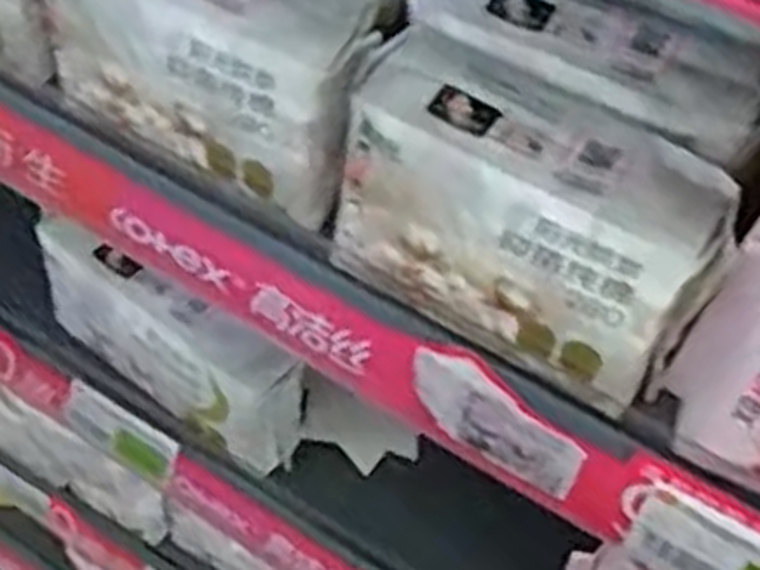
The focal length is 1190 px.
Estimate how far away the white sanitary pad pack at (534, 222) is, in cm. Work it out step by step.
Opposite edges: (350, 105), (711, 298)
Real span ~ 14.7 cm
Span in pixels = sqrt((711 - 350)**2 + (298 - 105)**2) = 409 px
Depth = focal length * real span / span in pixels = 1190 * 14.7 / 409 = 42.8 cm
